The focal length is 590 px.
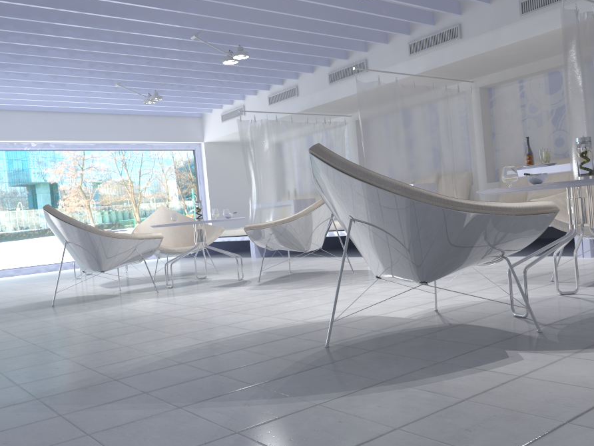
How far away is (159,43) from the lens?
21.0ft

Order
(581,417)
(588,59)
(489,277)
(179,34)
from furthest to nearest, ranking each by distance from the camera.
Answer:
(179,34) > (588,59) > (489,277) > (581,417)

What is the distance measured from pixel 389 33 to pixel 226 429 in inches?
252

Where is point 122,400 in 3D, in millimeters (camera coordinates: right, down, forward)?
(-514, 523, 1732)

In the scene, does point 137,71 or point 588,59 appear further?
point 137,71

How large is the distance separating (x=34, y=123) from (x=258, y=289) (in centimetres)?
629

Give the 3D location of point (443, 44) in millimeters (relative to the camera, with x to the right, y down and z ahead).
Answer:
(1592, -1934, 6444)

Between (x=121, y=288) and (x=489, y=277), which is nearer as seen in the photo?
(x=489, y=277)

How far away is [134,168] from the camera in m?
11.7

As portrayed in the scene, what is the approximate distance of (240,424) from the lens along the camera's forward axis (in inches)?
56.5

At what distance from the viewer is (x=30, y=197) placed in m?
10.5

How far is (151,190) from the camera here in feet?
39.1

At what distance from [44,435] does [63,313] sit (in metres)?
2.56

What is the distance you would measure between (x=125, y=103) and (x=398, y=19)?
4674 millimetres

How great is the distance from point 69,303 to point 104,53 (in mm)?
3471

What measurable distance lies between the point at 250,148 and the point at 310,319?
5.34m

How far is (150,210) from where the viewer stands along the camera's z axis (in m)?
11.9

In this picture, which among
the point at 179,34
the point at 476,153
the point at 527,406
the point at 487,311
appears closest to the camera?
the point at 527,406

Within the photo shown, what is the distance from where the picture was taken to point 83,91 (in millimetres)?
8330

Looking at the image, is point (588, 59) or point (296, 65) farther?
point (296, 65)

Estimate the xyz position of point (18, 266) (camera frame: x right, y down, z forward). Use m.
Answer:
(-4.88, 0.76, 10.33)

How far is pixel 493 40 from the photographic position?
6.00m

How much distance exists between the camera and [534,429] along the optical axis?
125 cm
